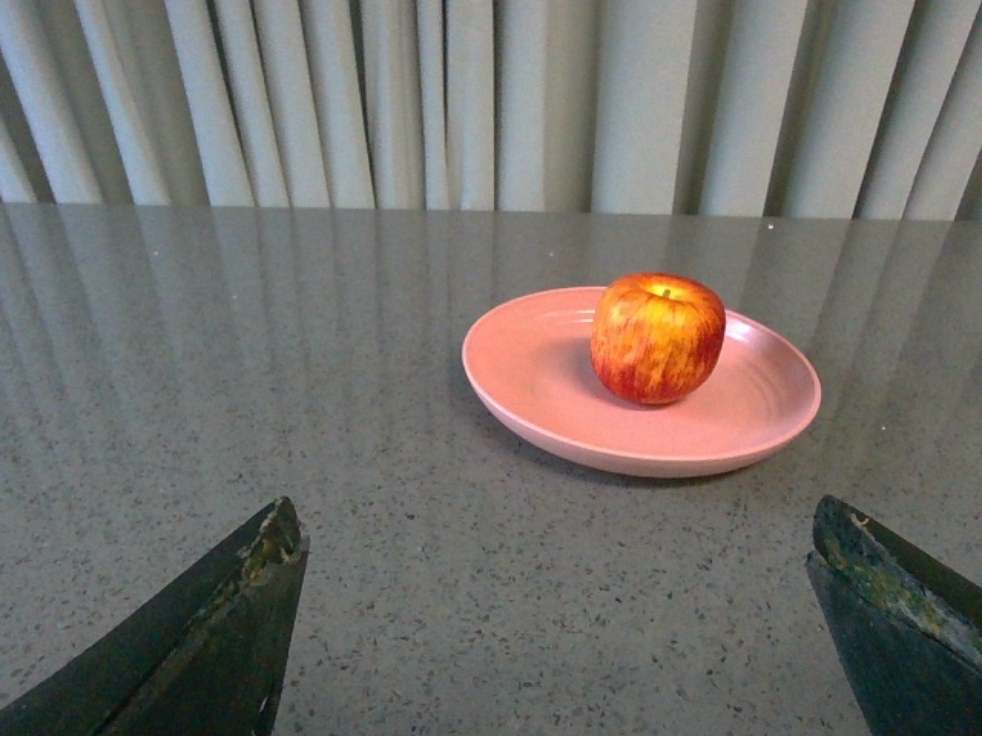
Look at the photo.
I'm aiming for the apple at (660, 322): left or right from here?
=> Right.
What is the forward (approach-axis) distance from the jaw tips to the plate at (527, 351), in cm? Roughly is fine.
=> 26 cm.
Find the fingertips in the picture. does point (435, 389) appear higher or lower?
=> Higher.
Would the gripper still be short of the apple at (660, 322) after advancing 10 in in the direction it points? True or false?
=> False.
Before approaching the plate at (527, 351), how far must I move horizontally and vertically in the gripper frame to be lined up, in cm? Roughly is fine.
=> Right 1 cm and down 11 cm.
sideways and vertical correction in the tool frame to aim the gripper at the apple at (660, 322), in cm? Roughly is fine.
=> Right 7 cm and down 6 cm.
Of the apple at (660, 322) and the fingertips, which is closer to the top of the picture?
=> The apple at (660, 322).
